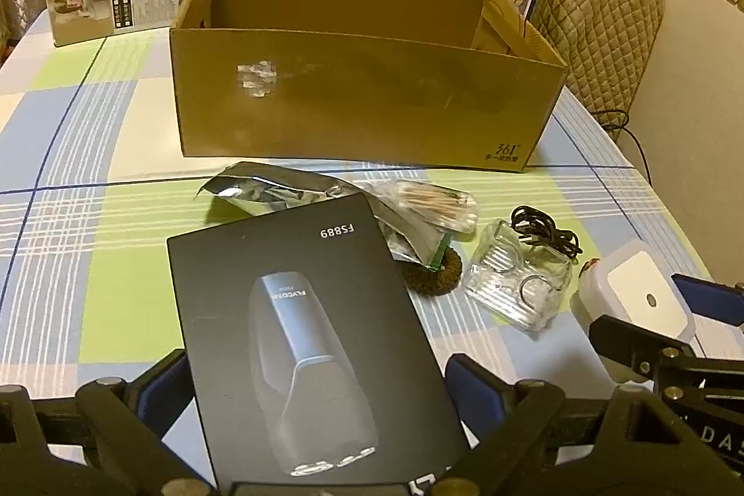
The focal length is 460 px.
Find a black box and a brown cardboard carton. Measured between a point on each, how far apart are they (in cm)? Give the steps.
Black box: at (318, 380), depth ~ 13.2 cm
Brown cardboard carton: at (297, 57), depth ~ 32.3 cm
Difference in the image plane ~ 18.1 cm
Depth difference = 32.3 - 13.2 = 19.1 cm
Straight-line distance = sqrt(difference in the image plane**2 + depth difference**2) = sqrt(18.1**2 + 19.1**2) = 26.3 cm
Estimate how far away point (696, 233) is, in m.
0.767
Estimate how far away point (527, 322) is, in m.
0.314
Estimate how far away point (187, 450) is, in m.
0.240
